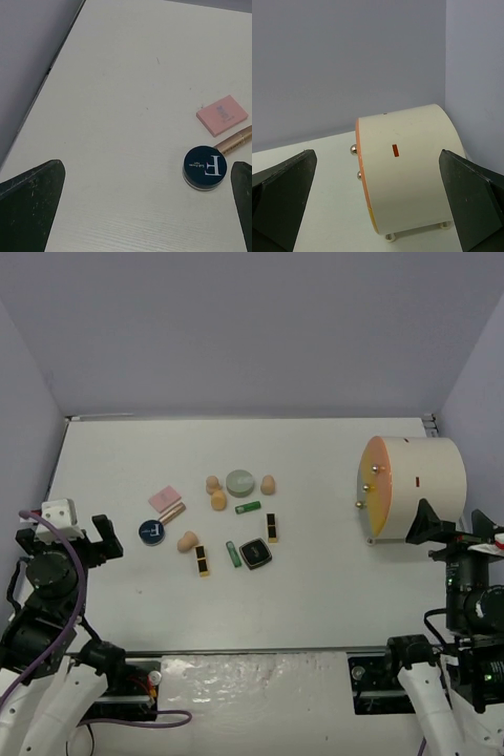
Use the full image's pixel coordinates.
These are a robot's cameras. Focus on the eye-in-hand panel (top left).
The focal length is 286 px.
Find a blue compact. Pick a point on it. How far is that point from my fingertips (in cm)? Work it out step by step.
Where the fingertips would meet: at (147, 166), depth ≈ 14.9 cm
Blue compact: at (205, 165), depth ≈ 41.3 cm
Ahead = object depth − fingertip depth = 41.3 − 14.9 = 26.4 cm
Right of the fingertips ≈ 7.5 cm
Down from the fingertips ≈ 2.9 cm
Straight-line distance = √(ahead² + right² + down²) = √(26.4² + 7.5² + 2.9²) = 27.6 cm
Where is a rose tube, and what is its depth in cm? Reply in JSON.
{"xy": [236, 139], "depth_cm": 44.4}
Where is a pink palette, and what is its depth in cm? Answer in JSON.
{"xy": [222, 114], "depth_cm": 48.0}
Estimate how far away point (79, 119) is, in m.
0.477
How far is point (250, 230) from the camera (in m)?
0.121
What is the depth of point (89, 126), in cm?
47.1
